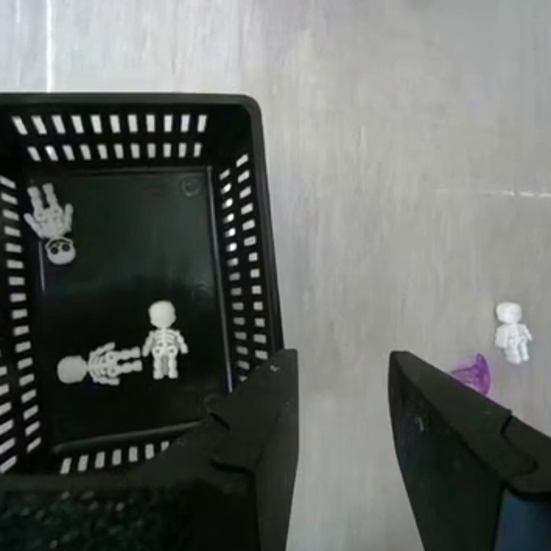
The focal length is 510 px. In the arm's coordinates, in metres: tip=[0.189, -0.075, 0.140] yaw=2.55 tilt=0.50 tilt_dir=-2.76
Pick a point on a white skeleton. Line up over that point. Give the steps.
White skeleton: at (165, 341)
Going straight down, the gripper lands at: (246, 343)
Error right in the image ≈ -0.035 m
Error up in the image ≈ 0.000 m
Image right, in the arm's axes = (cos(yaw), sin(yaw)) = (cos(2.55), sin(2.55)) = (-0.830, 0.558)
Image up, in the arm's axes = (-sin(yaw), cos(yaw)) = (-0.558, -0.830)
Move = error right * image right + error up * image up = -0.035 * (-0.830, 0.558) + 0.000 * (-0.558, -0.830) = (0.029, -0.020) m
Goal = tip + move = (0.189, -0.075) + (0.029, -0.020) = (0.218, -0.095) m
Length of the move = sqrt(0.029^2 + (-0.020)^2) = 0.035 m
Lined up before the move (within 0.02 m)? 0.035 >= 0.02, so no
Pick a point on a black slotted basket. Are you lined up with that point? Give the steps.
Black slotted basket: at (148, 157)
Going straight down, the gripper lands at: (246, 343)
Error right in the image ≈ -0.043 m
Error up in the image ≈ 0.083 m
Image right, in the arm's axes = (cos(yaw), sin(yaw)) = (cos(2.55), sin(2.55)) = (-0.830, 0.558)
Image up, in the arm's axes = (-sin(yaw), cos(yaw)) = (-0.558, -0.830)
Move = error right * image right + error up * image up = -0.043 * (-0.830, 0.558) + 0.083 * (-0.558, -0.830) = (-0.011, -0.093) m
Goal = tip + move = (0.189, -0.075) + (-0.011, -0.093) = (0.178, -0.168) m
Length of the move = sqrt((-0.011)^2 + (-0.093)^2) = 0.094 m
Lined up (within 0.02 m)? 0.094 >= 0.02, so no
